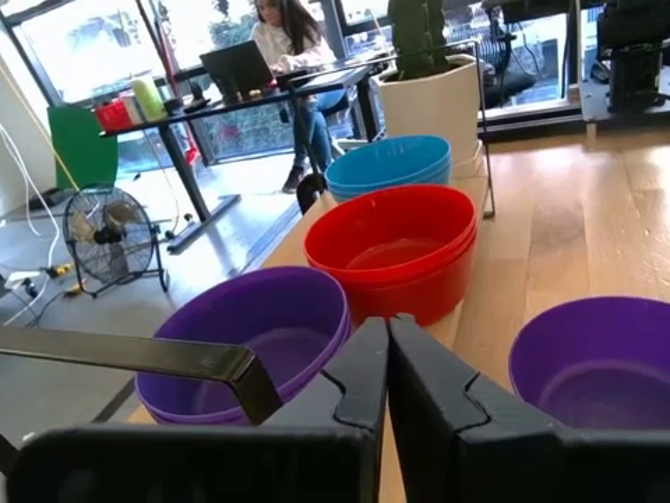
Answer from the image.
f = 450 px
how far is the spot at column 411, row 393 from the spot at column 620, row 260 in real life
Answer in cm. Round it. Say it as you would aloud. thirty-nine centimetres
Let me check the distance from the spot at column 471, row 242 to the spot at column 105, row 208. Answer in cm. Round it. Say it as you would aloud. two hundred sixty-four centimetres
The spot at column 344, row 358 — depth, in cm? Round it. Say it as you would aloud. eight centimetres
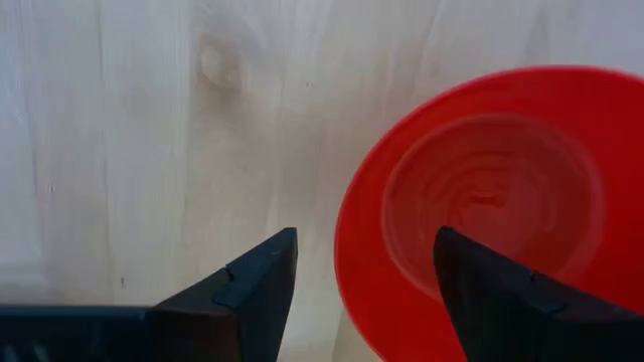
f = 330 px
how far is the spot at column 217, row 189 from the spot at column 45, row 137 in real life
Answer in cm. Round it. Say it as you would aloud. ten centimetres
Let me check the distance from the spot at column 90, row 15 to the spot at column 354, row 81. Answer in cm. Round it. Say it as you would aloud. thirteen centimetres
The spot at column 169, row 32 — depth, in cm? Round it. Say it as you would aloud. fifteen centimetres
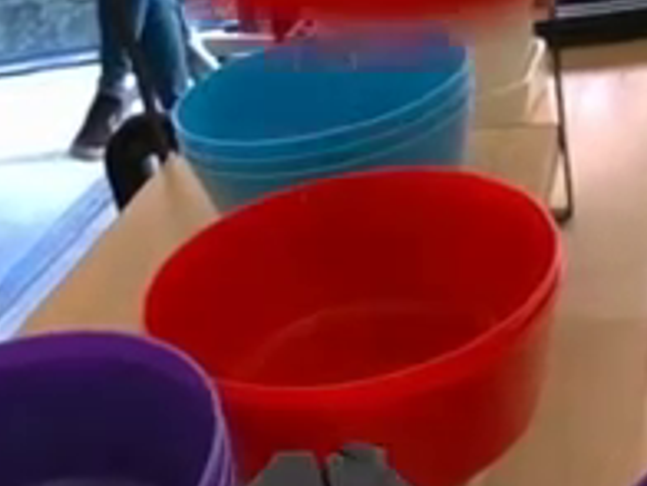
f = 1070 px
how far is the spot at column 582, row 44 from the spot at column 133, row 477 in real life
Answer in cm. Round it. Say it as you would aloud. fifty-one centimetres
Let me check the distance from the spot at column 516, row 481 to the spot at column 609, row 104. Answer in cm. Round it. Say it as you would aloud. thirty-two centimetres
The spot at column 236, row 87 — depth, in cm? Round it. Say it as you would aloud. forty-six centimetres
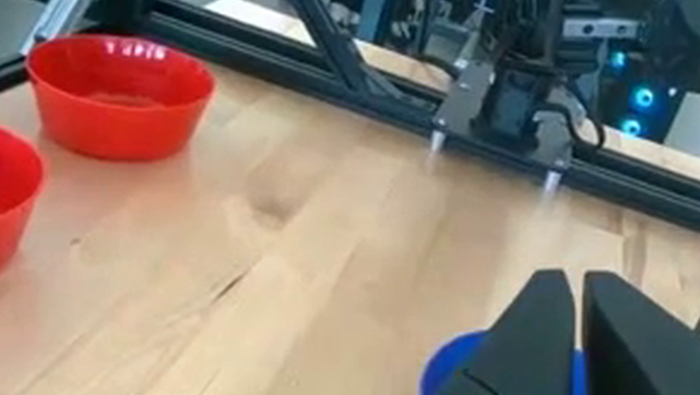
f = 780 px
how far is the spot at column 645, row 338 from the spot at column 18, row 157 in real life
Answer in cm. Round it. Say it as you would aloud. fifty-four centimetres
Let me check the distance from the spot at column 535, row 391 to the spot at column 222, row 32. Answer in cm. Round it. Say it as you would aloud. eighty-nine centimetres
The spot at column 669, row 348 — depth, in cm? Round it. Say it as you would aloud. eight centimetres
